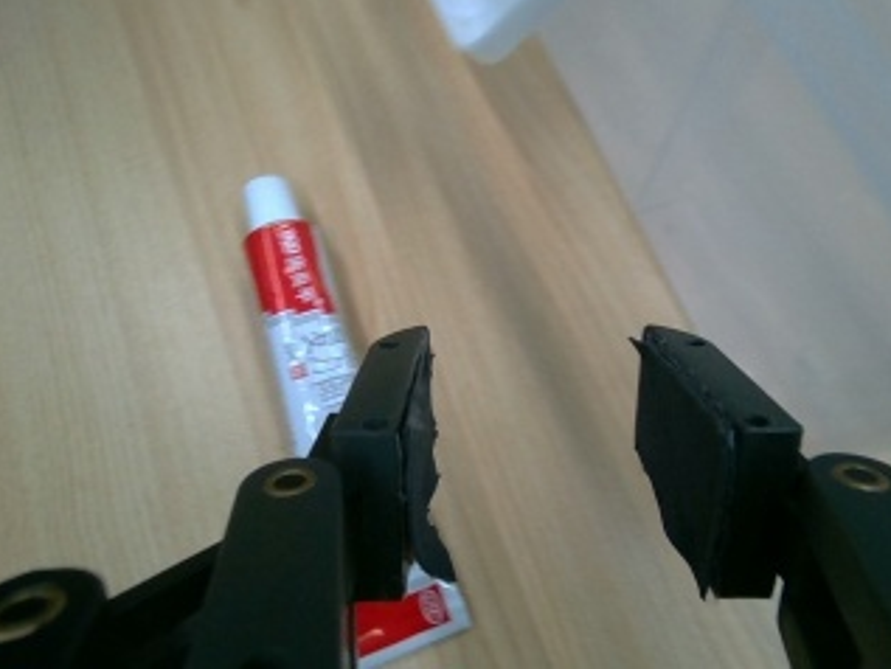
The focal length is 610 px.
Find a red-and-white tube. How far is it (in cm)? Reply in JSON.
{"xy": [304, 330], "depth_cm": 15.8}
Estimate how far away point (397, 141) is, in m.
0.200
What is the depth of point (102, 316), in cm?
17.9
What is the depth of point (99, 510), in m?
0.161
